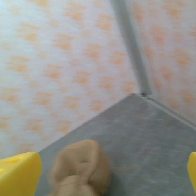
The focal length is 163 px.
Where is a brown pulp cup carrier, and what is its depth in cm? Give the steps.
Position in the image: (79, 170)
Edge pixels: (52, 169), (110, 169)
Size in the image = 110 - 52 = 58 px
Actual size ≈ 12.4 cm
Depth = focal length × actual size / size in the image = 163 × 12.4 / 58 = 34.8 cm
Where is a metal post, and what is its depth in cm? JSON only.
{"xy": [130, 45], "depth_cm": 55.3}
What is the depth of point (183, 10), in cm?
32.4
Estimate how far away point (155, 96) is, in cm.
62.5
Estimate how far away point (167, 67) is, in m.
0.48
